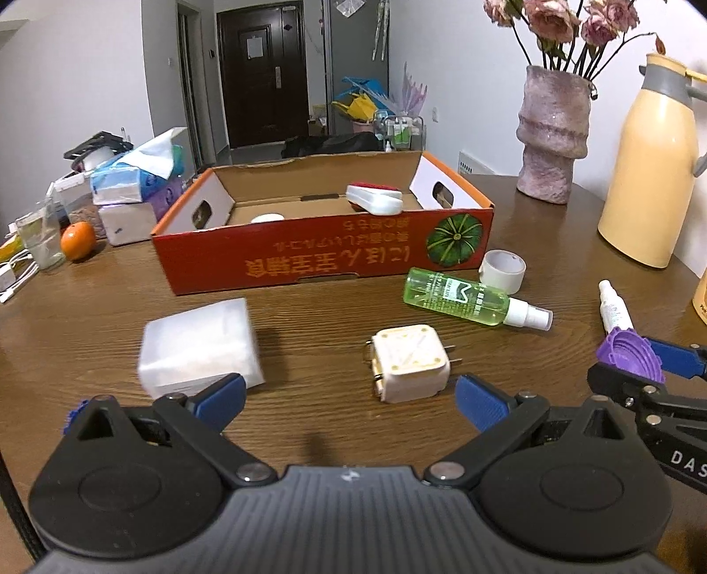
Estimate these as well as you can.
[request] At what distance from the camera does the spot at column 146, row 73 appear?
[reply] 1736 mm
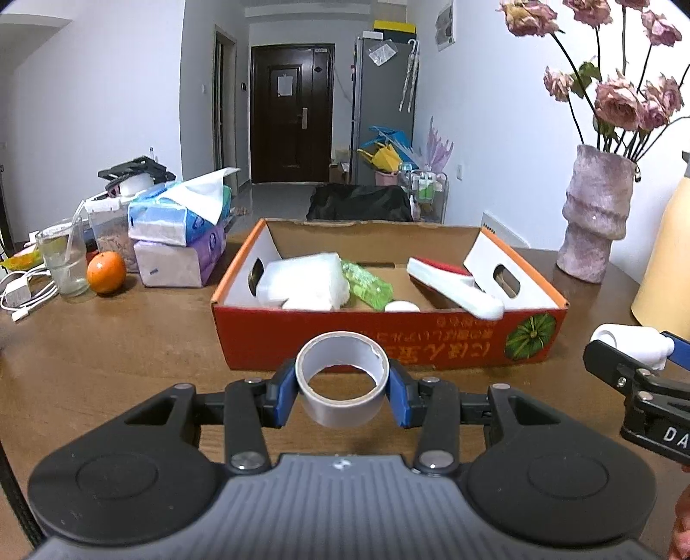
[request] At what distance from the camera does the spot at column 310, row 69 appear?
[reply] 3682 mm
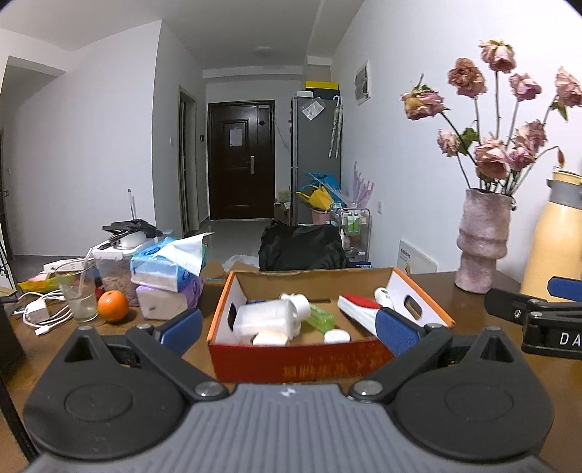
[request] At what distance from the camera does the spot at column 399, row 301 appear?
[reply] 471 mm
